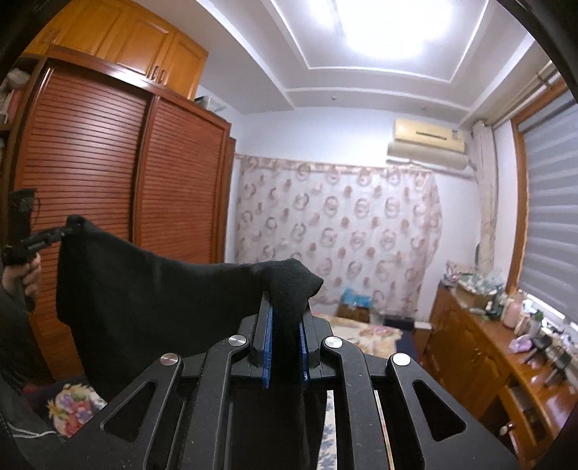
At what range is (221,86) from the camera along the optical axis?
180.0 cm

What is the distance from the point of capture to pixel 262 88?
6.005 feet

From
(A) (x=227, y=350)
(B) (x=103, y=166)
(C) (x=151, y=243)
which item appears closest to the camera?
(A) (x=227, y=350)

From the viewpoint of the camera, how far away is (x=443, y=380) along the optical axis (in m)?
1.19

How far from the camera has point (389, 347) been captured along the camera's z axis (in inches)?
48.50

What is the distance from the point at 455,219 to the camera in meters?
1.78

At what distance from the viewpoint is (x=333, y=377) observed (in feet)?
0.21

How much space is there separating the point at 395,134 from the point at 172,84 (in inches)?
76.34

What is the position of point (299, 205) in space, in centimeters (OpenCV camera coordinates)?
(17.9, -36.8, 235.3)

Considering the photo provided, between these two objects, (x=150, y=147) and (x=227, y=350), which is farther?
(x=150, y=147)

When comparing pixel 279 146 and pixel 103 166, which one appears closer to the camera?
pixel 103 166

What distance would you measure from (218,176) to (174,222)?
0.51 metres

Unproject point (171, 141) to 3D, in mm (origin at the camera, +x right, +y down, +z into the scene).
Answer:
(-634, -562, 1064)

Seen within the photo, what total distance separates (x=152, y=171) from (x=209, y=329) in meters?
1.13

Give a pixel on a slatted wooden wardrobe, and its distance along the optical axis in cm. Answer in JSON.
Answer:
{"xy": [119, 203], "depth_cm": 87.2}

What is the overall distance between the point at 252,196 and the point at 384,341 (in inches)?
78.85

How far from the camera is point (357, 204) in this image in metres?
2.15

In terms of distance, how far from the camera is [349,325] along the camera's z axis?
1.52 m
